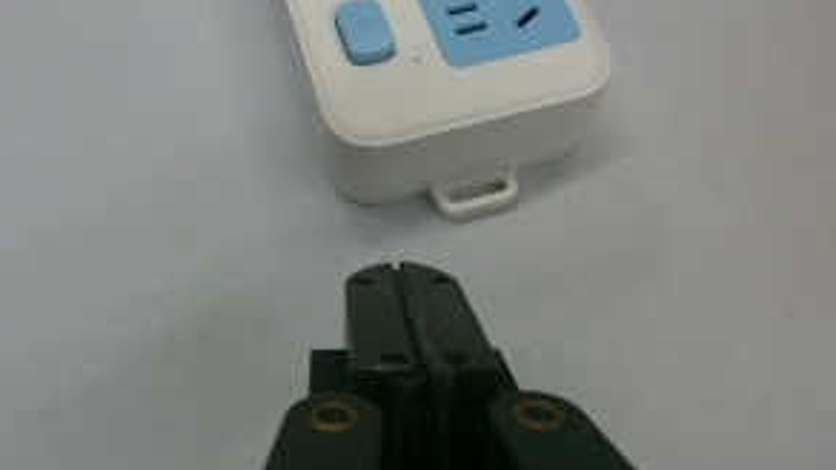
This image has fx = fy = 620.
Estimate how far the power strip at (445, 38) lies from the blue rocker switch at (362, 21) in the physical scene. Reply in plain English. The distance is about 21 millimetres.
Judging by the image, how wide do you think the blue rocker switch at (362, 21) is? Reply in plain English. 12 millimetres
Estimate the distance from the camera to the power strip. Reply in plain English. I'd say 149 millimetres.
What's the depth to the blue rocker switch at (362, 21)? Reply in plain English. About 151 millimetres.
